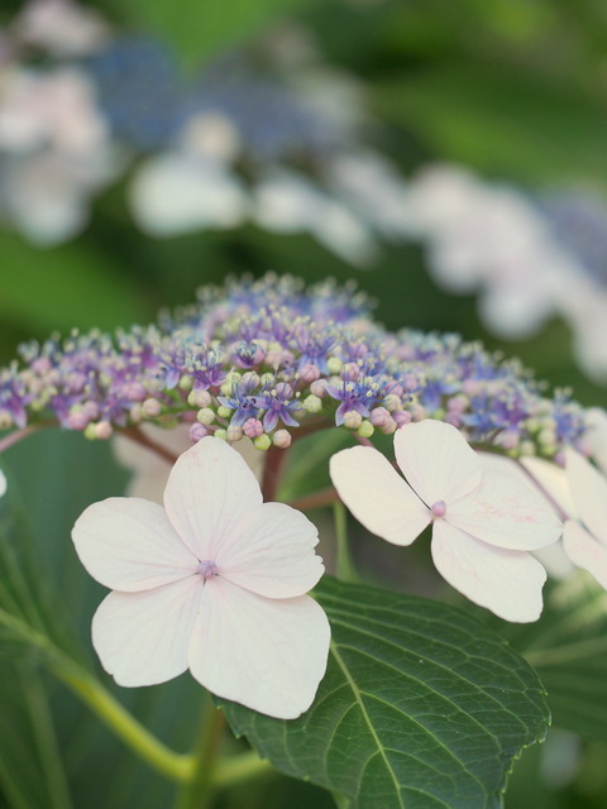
How wide is the pale pink petal at <259, 649>, for grasping purposes, in cm?
~2.0cm
width of the white sterile floret at <209, 587>, in cm?
~4.1cm
What distance is there between the white sterile floret at <209, 587> and the pale pink petal at <259, 649>, in cm?
~1.2cm
